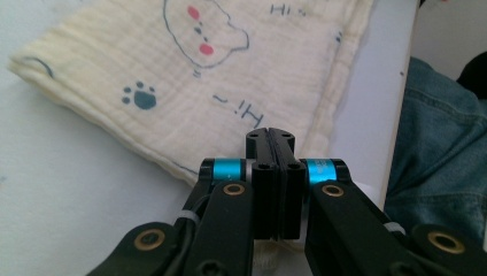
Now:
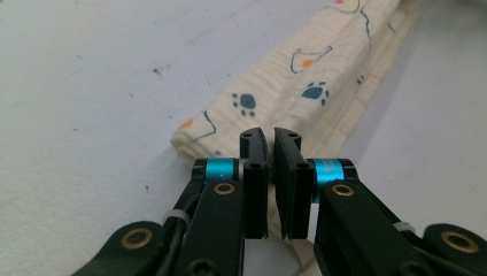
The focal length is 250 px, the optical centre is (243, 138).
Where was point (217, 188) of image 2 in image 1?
on the gripper
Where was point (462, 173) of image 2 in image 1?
[317, 71]
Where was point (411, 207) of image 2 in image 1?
[256, 103]
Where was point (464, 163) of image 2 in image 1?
[321, 63]
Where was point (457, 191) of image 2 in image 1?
[308, 86]
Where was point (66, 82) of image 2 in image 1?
out of view
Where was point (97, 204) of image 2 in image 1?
out of view
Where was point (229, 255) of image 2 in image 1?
on the gripper
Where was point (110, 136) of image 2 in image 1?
out of view
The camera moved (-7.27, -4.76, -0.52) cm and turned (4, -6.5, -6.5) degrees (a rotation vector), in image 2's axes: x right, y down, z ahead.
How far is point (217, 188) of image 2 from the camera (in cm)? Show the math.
In image 1: it moves with the camera, so can't triangulate
Depth ~ 7.1 cm
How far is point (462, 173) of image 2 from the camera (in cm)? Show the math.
In image 1: (317, 71)
Lens distortion: small
Without the rotation = (317, 71) rotated by (-4, 6.5, 6.5) degrees = (354, 98)
Disparity in x = 354 - 462 = -108 px
Pixels from centre = 354 - 243 = 111 px
Depth = (focal length * move right - pixels from centre * move ahead) / disparity = (250 * (-7.27) - 111 * (-0.52)) / (-108) = (-1817.5 - (-57.72)) / (-108) = -1759.78 / (-108) = 16.3 cm
